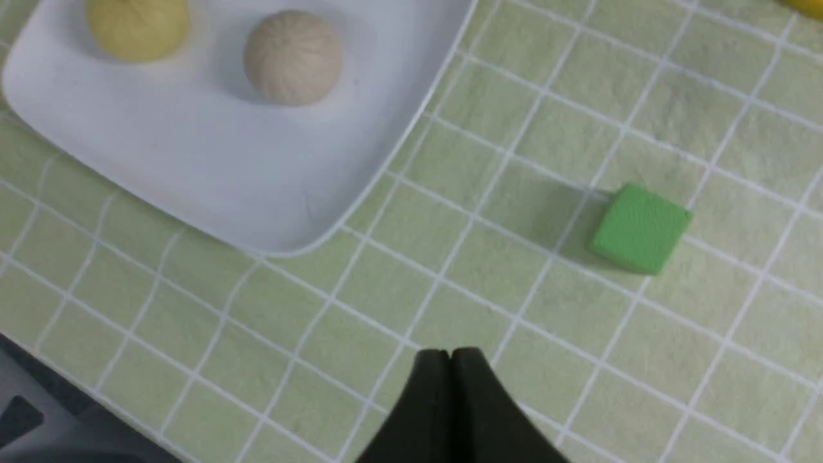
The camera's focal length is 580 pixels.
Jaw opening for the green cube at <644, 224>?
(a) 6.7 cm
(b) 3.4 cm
(b) 3.4 cm
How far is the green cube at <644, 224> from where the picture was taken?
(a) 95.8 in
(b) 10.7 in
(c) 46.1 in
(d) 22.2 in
(b) 10.7 in
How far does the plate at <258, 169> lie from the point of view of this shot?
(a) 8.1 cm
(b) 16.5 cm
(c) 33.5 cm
(c) 33.5 cm
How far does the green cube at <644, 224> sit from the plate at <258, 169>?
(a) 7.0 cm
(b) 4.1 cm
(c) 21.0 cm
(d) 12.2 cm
(c) 21.0 cm
